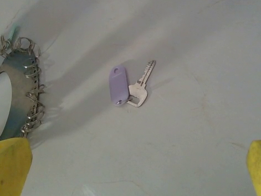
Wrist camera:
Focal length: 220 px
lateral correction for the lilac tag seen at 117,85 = left
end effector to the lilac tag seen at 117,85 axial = 0.133 meters
